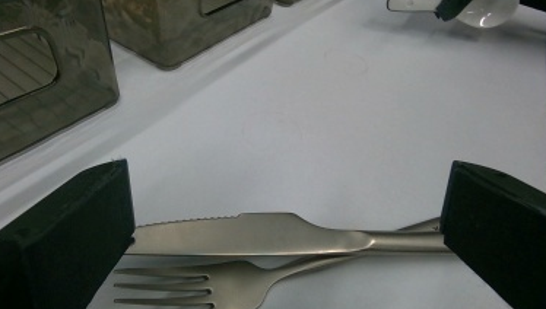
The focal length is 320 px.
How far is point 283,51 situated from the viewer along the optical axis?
28.0 centimetres

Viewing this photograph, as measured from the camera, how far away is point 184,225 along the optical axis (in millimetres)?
132

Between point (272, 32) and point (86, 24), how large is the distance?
0.583ft

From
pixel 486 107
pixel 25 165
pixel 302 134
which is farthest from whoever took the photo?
pixel 486 107

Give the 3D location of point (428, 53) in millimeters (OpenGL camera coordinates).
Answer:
(156, 102, -324)

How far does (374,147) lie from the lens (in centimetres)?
21.7

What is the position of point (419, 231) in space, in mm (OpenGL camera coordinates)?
(78, -41, -173)

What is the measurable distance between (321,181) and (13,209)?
0.158 metres

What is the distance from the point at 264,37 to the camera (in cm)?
29.1

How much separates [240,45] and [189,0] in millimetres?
70

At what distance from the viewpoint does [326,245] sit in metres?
0.146

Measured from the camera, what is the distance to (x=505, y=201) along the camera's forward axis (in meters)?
0.072

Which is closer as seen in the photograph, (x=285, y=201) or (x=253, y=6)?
(x=285, y=201)

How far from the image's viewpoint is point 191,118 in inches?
8.06

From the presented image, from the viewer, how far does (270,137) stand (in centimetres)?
20.6

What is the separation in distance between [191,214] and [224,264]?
0.032 m

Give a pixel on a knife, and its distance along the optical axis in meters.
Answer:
[256,233], 0.139 meters

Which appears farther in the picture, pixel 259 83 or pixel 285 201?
pixel 259 83
